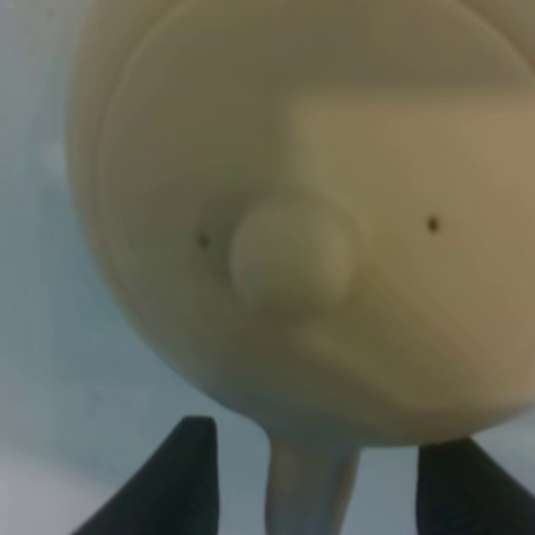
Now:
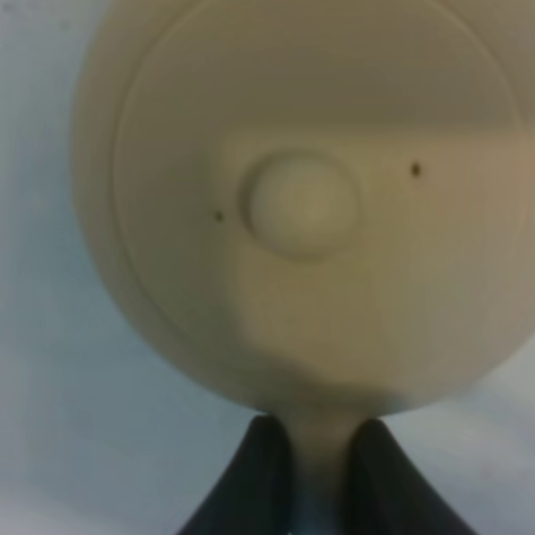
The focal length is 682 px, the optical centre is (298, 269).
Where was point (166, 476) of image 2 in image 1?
hidden
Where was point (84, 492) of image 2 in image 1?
[99, 478]
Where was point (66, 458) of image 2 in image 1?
[78, 441]
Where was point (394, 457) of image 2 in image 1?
on the gripper
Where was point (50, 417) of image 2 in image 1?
[58, 394]
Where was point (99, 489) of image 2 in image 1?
[117, 475]
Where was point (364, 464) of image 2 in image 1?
on the gripper
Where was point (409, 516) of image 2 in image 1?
on the gripper
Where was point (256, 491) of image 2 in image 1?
on the gripper
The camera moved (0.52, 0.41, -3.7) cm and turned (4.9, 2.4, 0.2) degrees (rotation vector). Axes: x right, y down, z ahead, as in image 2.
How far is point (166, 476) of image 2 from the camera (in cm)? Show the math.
Same point in image 1: hidden, so can't triangulate
Estimated depth ~ 22.7 cm
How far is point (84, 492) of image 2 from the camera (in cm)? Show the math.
Same point in image 1: (99, 478)
Lens distortion: small
Corrected for the turn = (99, 478) rotated by (-4.9, -2.4, -0.2) degrees = (62, 548)
Disparity in y = 548 - 492 = 56 px
Pixels from centre = 548 - 269 = 279 px
Depth = (focal length * move down - pixels from centre * move ahead) / disparity = (682 * 0.41 - 279 * (-3.7)) / 56 = (279.62 - (-1032.3)) / 56 = 1311.92 / 56 = 23.4 cm
